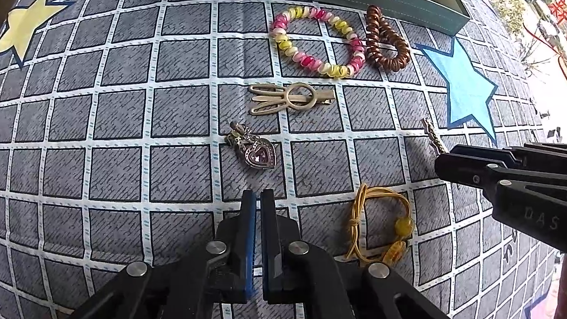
Input: What does the silver heart pendant @ (259, 155) measure across?
Output: Looks like 1.9 cm.
Input: Depth estimate for the beige rabbit clip @ (272, 98), please.
Output: Estimated at 16.1 cm.
